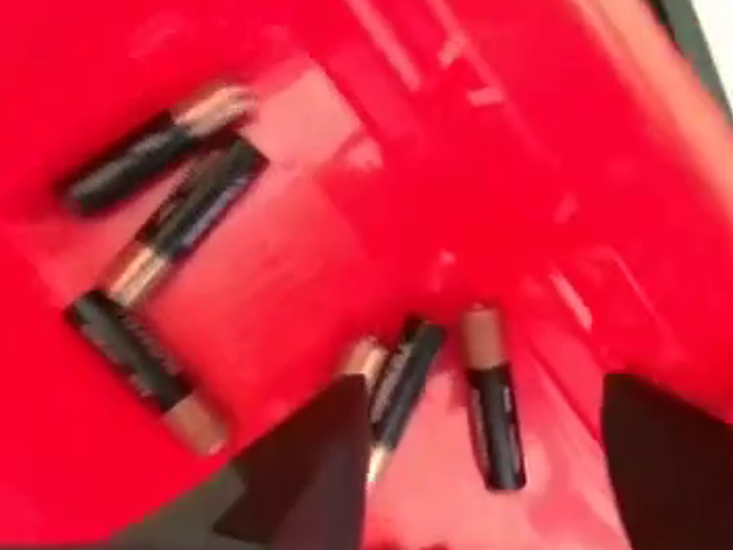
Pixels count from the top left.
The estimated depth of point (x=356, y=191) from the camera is 13.8 centimetres.
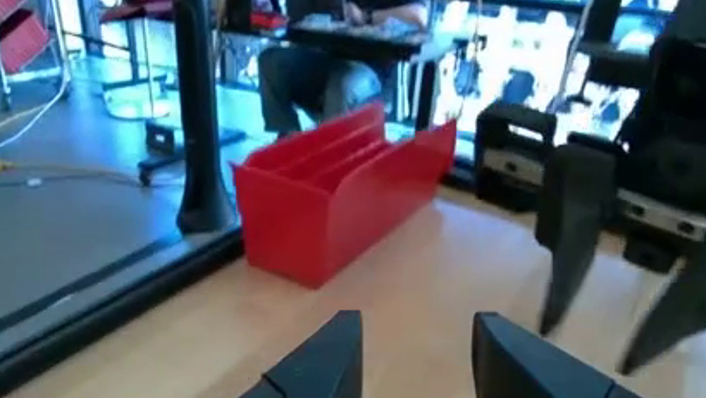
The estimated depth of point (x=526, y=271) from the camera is 54.3 centimetres.
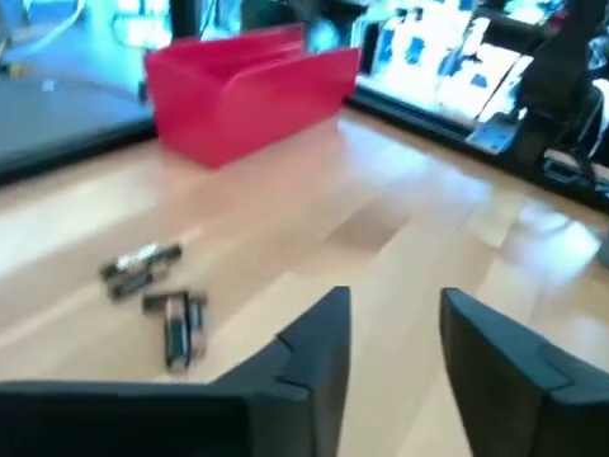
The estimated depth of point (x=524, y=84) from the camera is 49.4 centimetres.
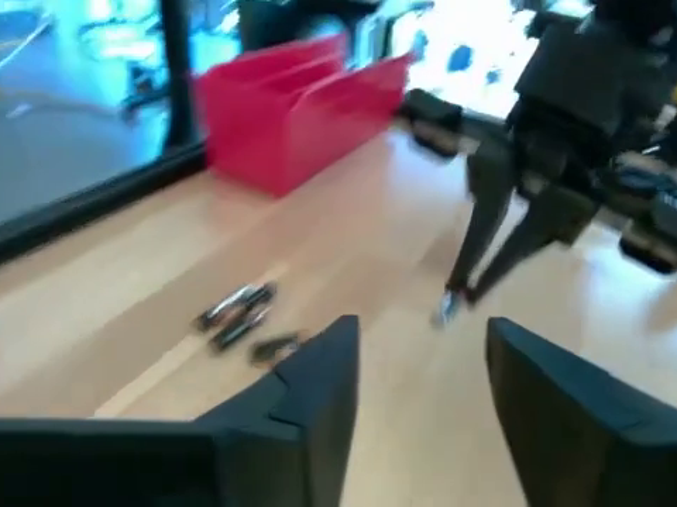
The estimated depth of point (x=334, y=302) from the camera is 34.2 centimetres.
